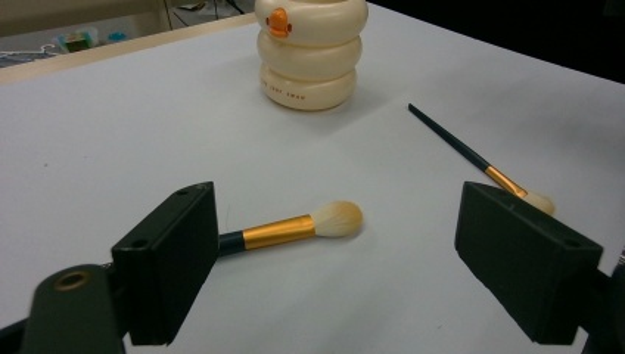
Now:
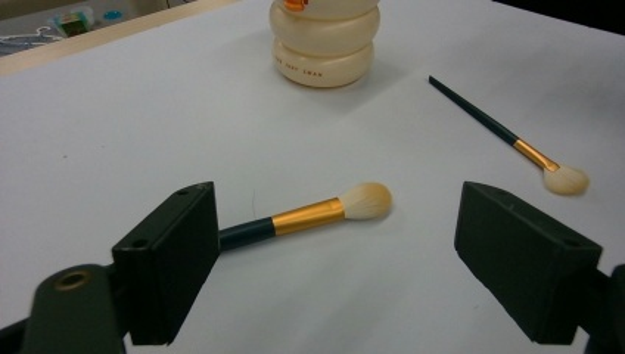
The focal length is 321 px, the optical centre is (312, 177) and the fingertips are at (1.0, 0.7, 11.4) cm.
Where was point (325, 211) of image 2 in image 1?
[295, 227]
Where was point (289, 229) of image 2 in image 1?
[259, 244]
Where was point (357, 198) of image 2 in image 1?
[328, 215]
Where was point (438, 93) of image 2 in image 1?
[417, 120]
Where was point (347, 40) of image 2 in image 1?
[329, 66]
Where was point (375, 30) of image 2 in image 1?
[357, 58]
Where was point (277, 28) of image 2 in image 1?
[264, 53]
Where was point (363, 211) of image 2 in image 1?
[333, 229]
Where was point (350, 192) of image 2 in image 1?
[321, 209]
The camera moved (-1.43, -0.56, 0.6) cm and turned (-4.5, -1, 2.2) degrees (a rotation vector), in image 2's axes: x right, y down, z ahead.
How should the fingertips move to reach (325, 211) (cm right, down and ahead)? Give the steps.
Match in image 1: (295, 227)
Lens distortion: small
Corrected for the turn = (295, 227) rotated by (4.5, 1, -2.2) degrees = (302, 202)
Shift in x = 302 - 325 = -23 px
Pixels from centre = 302 - 312 = -10 px
Depth = (focal length * move right - pixels from centre * move ahead) / shift = (321 * (-1.43) - (-10) * 0.6) / (-23) = (-459.03 - (-6)) / (-23) = -453.03 / (-23) = 19.7 cm
Right of the camera = (x - centre x) * depth / focal length = (325 - 312) * 19.7 / 321 = 0.8 cm
Down from the camera = (y - centre y) * depth / focal length = (211 - 177) * 19.7 / 321 = 2.1 cm
Offset = (right, down, depth) - fingertips = (0.8, 2.1, 19.7) - (1.0, 0.7, 11.4) = (-0.2, 1.4, 8.3) cm
Between the fingers? no
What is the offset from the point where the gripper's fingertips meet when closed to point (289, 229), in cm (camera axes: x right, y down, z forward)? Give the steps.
Match in image 1: (259, 244)
Lens distortion: small
Corrected for the turn = (259, 244) rotated by (4.5, 1, -2.2) degrees = (267, 220)
Shift in x = 267 - 289 = -22 px
Pixels from centre = 267 - 312 = -45 px
Depth = (focal length * move right - pixels from centre * move ahead) / shift = (321 * (-1.43) - (-45) * 0.6) / (-22) = (-459.03 - (-27)) / (-22) = -432.03 / (-22) = 19.6 cm
Right of the camera = (x - centre x) * depth / focal length = (289 - 312) * 19.6 / 321 = -1.4 cm
Down from the camera = (y - centre y) * depth / focal length = (229 - 177) * 19.6 / 321 = 3.2 cm
Offset = (right, down, depth) - fingertips = (-1.4, 3.2, 19.6) - (1.0, 0.7, 11.4) = (-2.4, 2.5, 8.2) cm
Between the fingers? no
